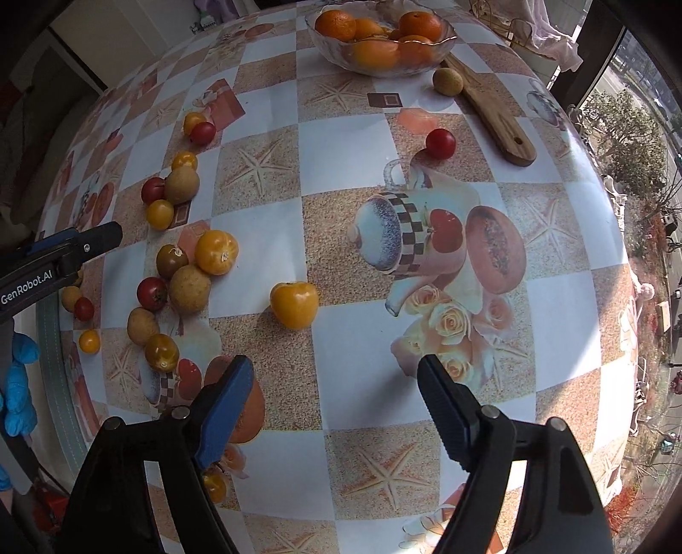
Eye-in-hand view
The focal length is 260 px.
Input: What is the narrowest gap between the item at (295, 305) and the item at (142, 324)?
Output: 84 millimetres
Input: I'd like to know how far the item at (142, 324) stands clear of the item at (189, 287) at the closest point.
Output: 26 millimetres
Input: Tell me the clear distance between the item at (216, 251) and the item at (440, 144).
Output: 126 millimetres
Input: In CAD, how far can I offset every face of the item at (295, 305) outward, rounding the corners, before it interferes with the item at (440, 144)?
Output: 107 millimetres
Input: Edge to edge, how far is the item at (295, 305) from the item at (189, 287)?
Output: 41 millimetres
